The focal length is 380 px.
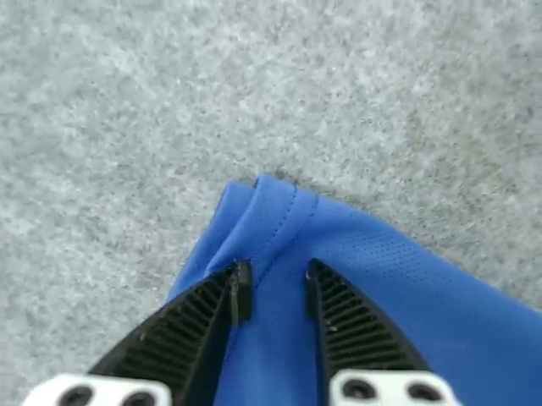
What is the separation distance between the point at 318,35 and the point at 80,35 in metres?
0.073

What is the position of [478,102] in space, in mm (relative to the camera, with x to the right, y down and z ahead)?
(68, -30, 121)

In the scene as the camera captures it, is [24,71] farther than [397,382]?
Yes

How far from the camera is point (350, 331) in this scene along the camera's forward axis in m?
0.091

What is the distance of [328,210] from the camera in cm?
11.8

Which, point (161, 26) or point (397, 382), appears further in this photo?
point (161, 26)

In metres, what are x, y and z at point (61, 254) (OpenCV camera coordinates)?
(-0.065, 0.018, 0.126)

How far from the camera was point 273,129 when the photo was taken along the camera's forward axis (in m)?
0.122

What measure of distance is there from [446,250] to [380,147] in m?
0.041

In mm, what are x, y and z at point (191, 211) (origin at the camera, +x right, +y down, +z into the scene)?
(-23, 4, 124)

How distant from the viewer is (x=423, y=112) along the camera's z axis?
122 mm

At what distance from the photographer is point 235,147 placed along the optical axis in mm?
122

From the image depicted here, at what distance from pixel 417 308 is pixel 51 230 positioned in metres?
0.119

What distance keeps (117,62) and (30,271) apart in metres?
0.073

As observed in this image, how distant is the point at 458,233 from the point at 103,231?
0.380 ft

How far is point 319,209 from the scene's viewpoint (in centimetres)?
11.8

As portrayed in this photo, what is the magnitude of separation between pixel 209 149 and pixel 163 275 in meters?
0.044

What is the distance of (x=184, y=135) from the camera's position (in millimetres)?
121

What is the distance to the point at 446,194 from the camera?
126 millimetres

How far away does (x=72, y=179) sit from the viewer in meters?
0.123
